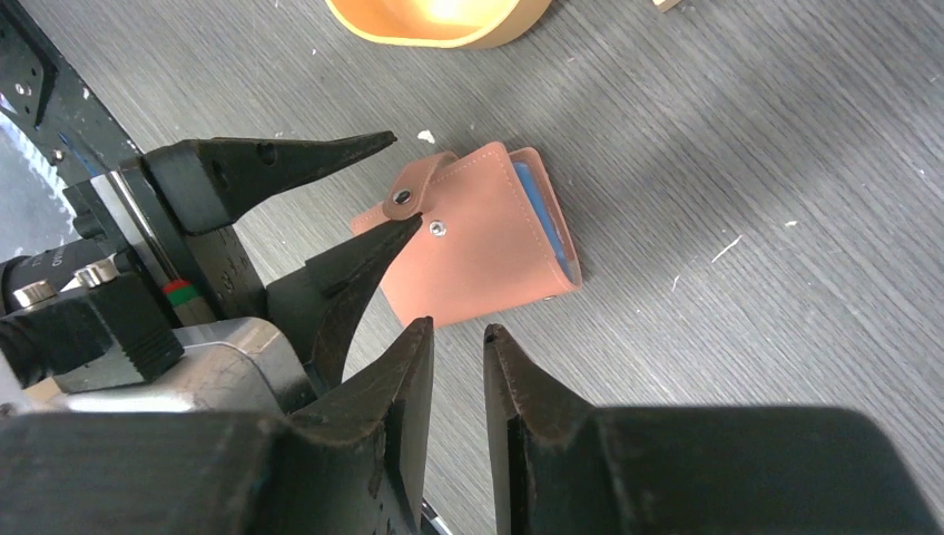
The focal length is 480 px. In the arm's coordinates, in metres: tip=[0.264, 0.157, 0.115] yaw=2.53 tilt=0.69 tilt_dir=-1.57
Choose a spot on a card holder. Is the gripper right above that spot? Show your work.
Card holder: pixel (487, 261)
Where the gripper would land: (537, 258)
Error right in the picture ≈ -0.027 m
Error up in the picture ≈ -0.005 m
Picture right, in the arm's axes = (cos(yaw), sin(yaw)) = (cos(2.53), sin(2.53)) = (-0.819, 0.574)
Picture up, in the arm's axes = (-sin(yaw), cos(yaw)) = (-0.574, -0.819)
Move = error right · picture right + error up · picture up = -0.027 · (-0.819, 0.574) + (-0.005) · (-0.574, -0.819) = (0.025, -0.011) m
Target = tip + move = (0.264, 0.157) + (0.025, -0.011) = (0.289, 0.146) m
Distance to move = √(0.025² + (-0.011)²) = 0.027 m
Lined up (within 0.02 m)? 0.027 ≥ 0.02, so no
